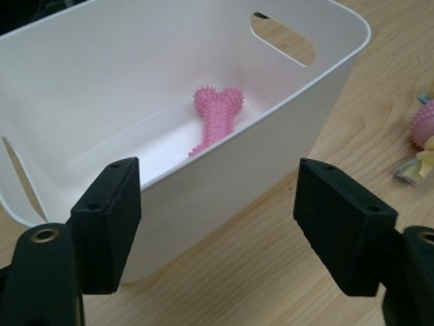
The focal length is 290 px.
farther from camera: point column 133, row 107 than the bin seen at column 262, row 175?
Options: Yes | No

Yes

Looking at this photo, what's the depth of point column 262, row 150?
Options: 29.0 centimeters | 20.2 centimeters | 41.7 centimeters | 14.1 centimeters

20.2 centimeters

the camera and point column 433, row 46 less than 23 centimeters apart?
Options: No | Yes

No

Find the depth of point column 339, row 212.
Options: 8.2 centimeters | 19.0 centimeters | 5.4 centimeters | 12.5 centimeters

8.2 centimeters

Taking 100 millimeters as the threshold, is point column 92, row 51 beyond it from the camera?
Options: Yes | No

Yes

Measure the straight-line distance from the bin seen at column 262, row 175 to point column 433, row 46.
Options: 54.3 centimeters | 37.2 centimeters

37.2 centimeters

